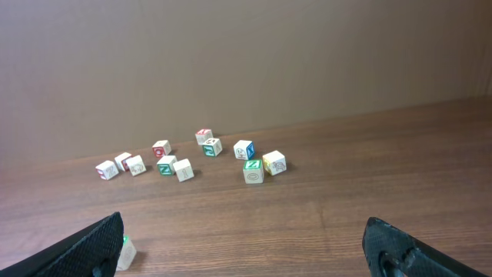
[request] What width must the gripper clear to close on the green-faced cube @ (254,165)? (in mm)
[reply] 34 mm
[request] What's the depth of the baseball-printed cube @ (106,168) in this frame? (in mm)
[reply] 544 mm
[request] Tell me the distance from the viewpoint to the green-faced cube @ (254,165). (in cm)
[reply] 43 cm
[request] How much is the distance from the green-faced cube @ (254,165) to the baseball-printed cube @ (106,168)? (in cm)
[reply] 34 cm
